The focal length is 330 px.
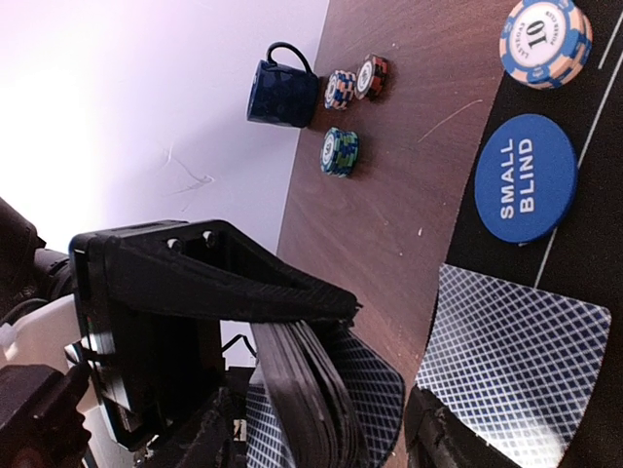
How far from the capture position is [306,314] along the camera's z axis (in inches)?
3.89

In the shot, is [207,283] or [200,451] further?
[207,283]

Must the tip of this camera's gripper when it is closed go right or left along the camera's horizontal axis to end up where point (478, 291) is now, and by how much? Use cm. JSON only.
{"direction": "right", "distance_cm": 6.3}

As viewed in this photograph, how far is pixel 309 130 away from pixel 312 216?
14.3 centimetres

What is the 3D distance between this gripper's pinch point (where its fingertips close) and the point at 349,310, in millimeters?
33

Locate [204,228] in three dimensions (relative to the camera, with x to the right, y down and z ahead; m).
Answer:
(-0.046, -0.001, 0.131)

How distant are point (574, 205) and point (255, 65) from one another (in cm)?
53.0

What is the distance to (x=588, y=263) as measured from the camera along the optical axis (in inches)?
3.04

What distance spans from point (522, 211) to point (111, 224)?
63.5 centimetres

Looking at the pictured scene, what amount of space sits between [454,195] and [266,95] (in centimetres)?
32.1

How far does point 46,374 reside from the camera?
6.7cm

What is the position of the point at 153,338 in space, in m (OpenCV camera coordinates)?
(-0.067, 0.044, 0.120)

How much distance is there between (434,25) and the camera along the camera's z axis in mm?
171

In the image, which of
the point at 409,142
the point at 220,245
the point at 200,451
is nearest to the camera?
the point at 200,451

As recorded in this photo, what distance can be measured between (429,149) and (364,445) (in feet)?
0.493

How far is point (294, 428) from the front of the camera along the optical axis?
6.7cm

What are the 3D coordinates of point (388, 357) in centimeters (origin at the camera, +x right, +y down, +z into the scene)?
(4.3, 7.5, 18.5)

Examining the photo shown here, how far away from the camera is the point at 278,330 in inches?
3.70

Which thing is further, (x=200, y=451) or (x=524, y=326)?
(x=524, y=326)

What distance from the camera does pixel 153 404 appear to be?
11.6 centimetres

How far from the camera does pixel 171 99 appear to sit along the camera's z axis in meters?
0.493

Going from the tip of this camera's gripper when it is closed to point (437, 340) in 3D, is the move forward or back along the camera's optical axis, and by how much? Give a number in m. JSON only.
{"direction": "forward", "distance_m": 0.049}

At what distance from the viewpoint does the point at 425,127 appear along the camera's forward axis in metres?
0.179

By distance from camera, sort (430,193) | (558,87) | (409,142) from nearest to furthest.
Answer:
(558,87) < (430,193) < (409,142)

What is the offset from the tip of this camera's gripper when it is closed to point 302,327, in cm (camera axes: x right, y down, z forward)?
(-0.6, -2.6, 0.4)
